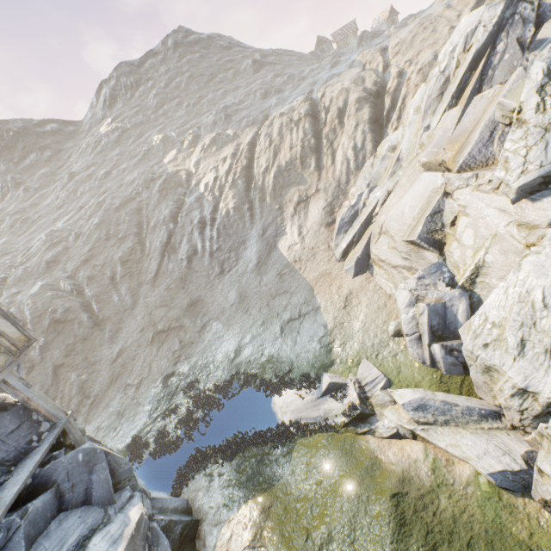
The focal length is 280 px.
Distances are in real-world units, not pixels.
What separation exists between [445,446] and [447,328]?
16.6ft

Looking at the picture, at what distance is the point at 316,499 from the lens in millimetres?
10039

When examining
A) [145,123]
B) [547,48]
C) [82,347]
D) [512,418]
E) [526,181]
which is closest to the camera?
[512,418]

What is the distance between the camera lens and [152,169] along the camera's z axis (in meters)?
50.3

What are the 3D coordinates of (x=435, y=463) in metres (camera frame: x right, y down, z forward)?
(5.49, 6.47, 9.48)

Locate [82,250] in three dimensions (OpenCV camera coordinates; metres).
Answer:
(-27.01, -3.43, 38.50)

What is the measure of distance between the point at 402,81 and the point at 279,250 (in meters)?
21.5

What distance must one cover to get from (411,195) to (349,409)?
41.7 feet

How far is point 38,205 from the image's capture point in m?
61.1

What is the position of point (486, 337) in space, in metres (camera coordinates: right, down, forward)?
(7.69, 2.27, 10.02)

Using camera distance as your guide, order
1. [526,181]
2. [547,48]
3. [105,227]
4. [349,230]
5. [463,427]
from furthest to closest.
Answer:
[105,227] > [349,230] > [547,48] > [526,181] > [463,427]

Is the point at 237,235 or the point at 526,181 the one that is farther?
the point at 237,235

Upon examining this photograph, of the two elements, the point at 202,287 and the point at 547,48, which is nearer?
the point at 547,48

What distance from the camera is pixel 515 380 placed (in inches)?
344

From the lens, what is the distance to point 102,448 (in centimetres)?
1157

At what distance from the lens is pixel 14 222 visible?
5728 cm

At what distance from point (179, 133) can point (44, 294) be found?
41120 millimetres

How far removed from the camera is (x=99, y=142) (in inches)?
2756

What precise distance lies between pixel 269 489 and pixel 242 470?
6.11 ft

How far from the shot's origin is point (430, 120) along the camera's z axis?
17703 mm

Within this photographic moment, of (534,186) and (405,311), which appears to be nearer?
(534,186)

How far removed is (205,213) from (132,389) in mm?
20888

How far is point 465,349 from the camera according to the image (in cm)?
1061
